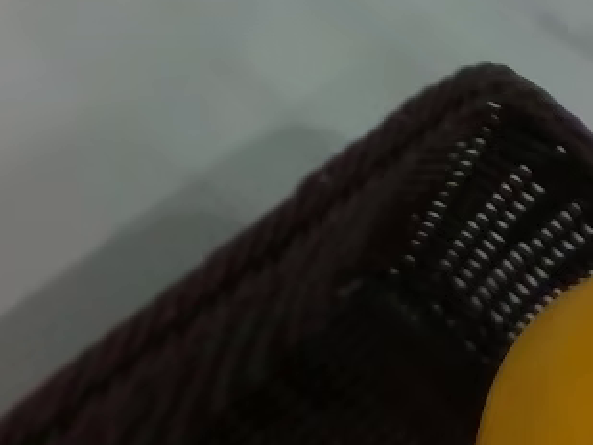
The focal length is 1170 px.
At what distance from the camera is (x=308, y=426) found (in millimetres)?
469

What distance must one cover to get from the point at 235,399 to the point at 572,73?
0.992ft

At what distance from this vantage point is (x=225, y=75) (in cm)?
55.1

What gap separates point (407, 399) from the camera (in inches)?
19.43

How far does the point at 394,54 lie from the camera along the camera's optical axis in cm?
60.1

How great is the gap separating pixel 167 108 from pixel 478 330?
17.1 cm

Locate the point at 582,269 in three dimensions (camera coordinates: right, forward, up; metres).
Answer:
(0.120, 0.491, -0.020)

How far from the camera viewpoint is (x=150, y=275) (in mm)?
489

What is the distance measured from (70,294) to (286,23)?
0.190 metres

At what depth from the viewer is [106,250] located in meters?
0.486

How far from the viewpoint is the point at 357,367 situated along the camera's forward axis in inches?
19.32

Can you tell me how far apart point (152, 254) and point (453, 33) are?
0.228 m

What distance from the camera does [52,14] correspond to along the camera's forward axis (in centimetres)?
52.9

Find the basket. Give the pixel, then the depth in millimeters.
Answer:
(286, 403), 470 millimeters

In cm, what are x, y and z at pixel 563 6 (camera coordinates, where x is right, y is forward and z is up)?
(15.5, 67.2, 12.5)
